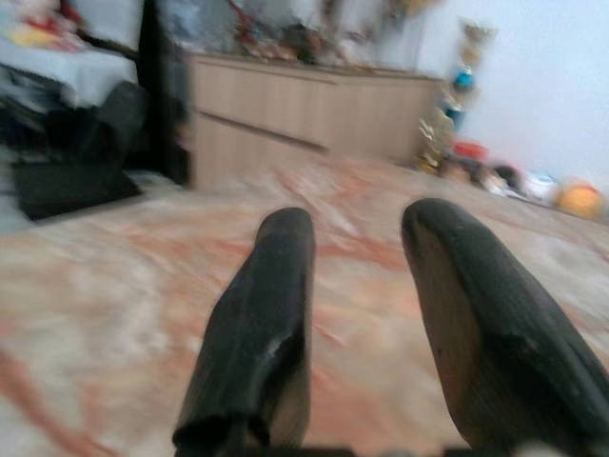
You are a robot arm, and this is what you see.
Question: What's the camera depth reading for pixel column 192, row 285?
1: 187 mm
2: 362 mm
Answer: 2

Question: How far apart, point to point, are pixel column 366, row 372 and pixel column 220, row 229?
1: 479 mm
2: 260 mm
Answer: 2

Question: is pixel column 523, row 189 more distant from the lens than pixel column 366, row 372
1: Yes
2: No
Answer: 1

